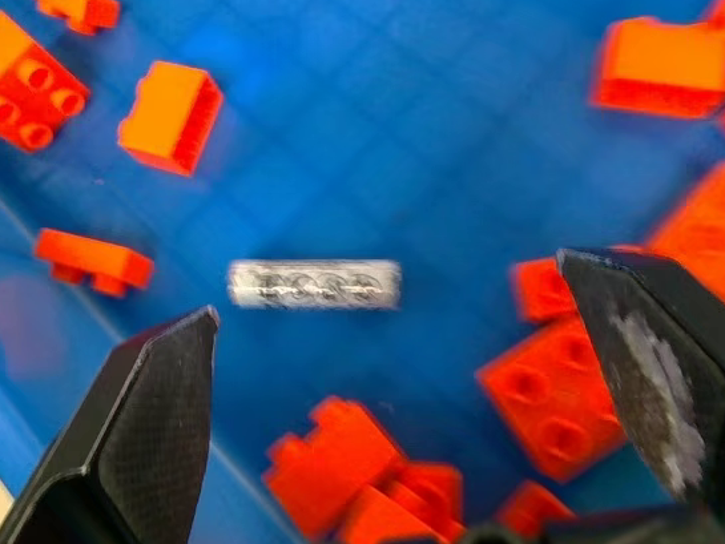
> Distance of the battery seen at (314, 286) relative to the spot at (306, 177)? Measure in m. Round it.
roughly 0.04 m
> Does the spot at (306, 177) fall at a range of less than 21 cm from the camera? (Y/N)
Y
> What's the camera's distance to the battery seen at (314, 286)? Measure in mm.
roughly 143 mm
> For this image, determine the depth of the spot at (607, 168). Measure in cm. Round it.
roughly 16 cm
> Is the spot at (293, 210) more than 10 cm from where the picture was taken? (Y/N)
Y
